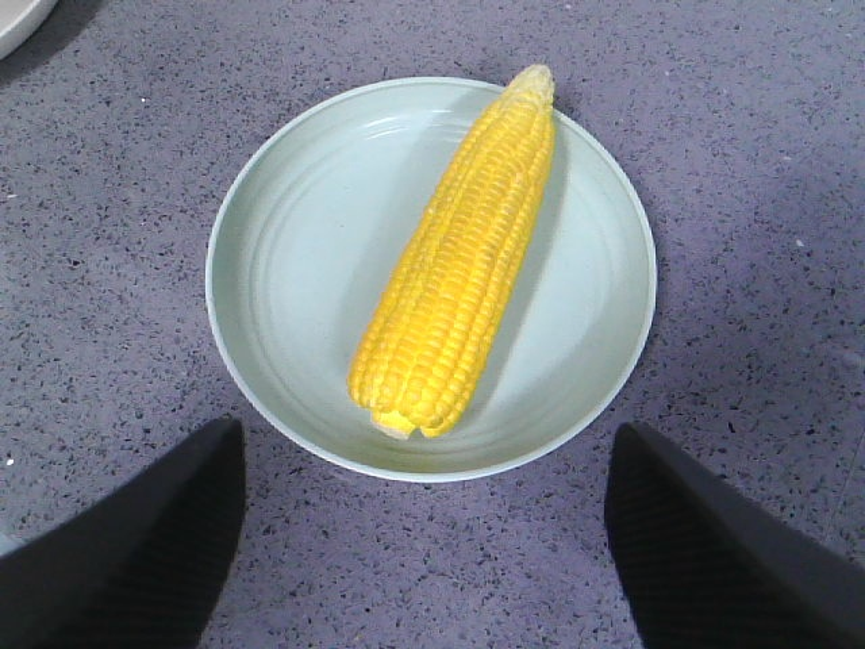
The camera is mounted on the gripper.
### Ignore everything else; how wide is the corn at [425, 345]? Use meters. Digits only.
0.045

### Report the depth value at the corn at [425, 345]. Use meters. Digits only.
0.254

